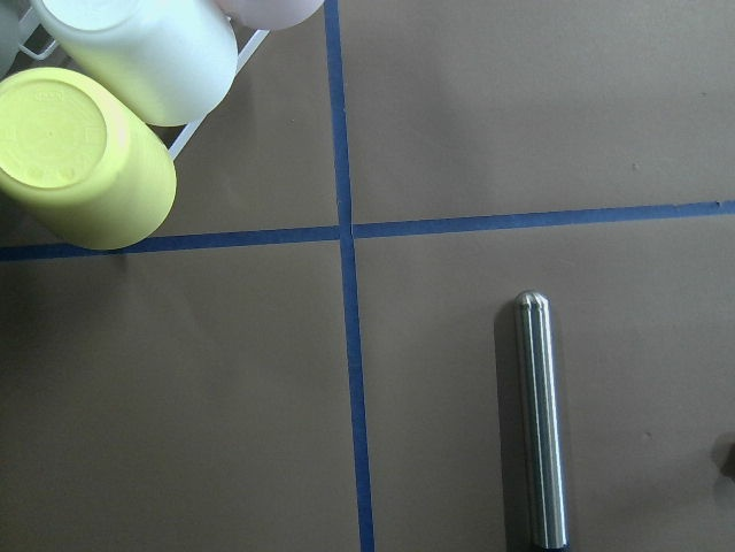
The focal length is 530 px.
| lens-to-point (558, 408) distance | 0.37 m |
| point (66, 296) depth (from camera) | 0.37 m |
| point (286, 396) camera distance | 0.37 m |
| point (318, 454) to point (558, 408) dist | 0.17 m |
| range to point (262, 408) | 0.37 m |
